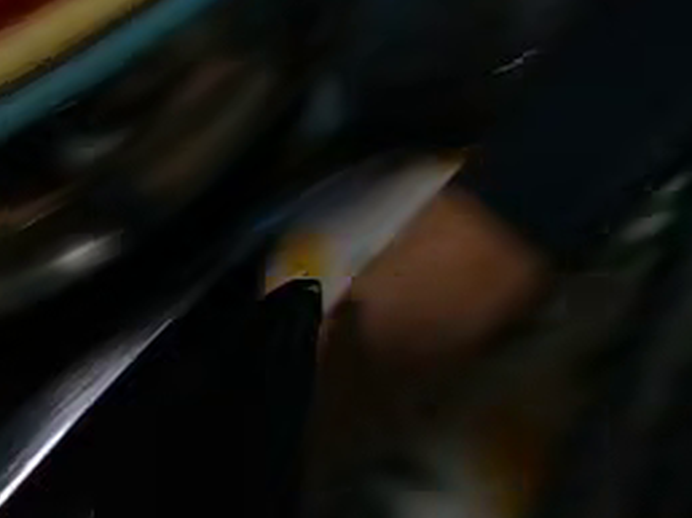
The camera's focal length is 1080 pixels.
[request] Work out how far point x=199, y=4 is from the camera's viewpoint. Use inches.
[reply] Approx. 3.9 in
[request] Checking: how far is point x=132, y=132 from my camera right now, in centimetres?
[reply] Approx. 13.3 cm
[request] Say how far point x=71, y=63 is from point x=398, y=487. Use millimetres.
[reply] Approx. 70 mm
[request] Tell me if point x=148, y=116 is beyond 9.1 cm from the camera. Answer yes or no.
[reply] Yes
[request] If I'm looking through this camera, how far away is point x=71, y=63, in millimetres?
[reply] Approx. 95 mm
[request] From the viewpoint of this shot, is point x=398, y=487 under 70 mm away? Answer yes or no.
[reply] No
